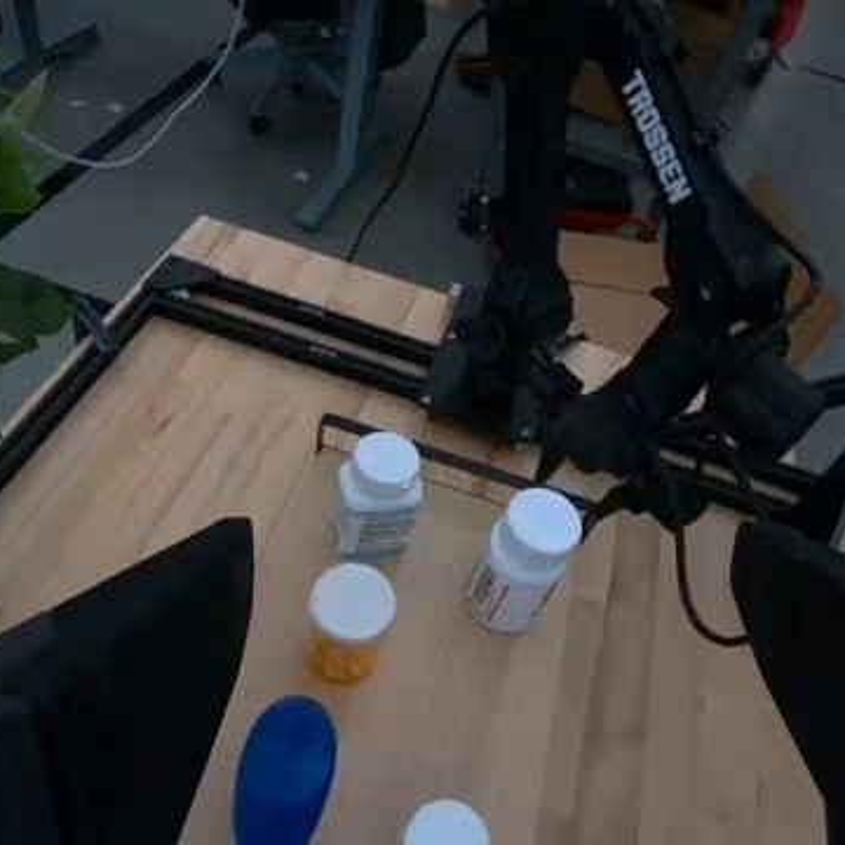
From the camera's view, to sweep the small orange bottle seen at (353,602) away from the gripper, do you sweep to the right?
no
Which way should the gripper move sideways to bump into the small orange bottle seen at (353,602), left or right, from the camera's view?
left
